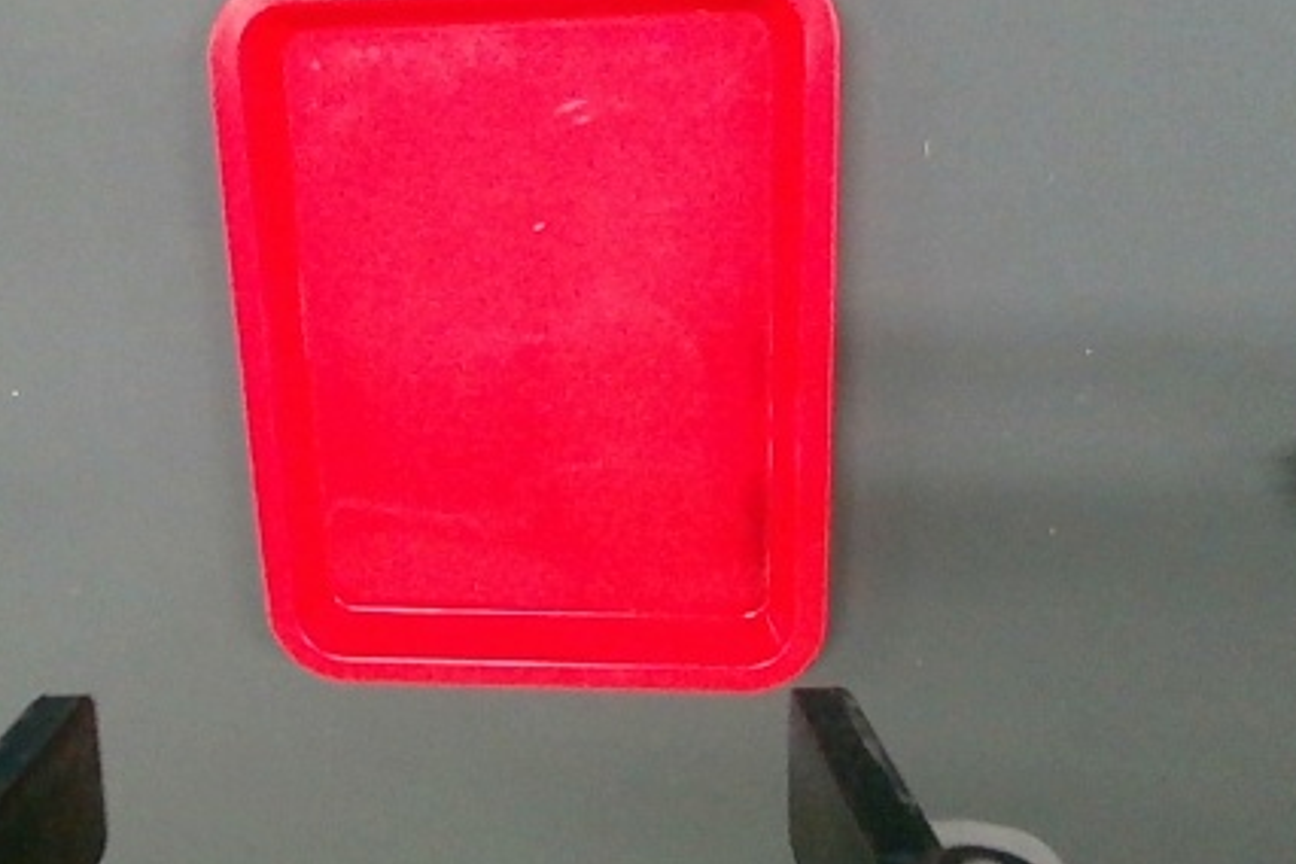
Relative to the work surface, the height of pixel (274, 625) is 1.8 cm.
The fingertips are 38.2 cm off the work surface.
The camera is 52.3 cm above the work surface.
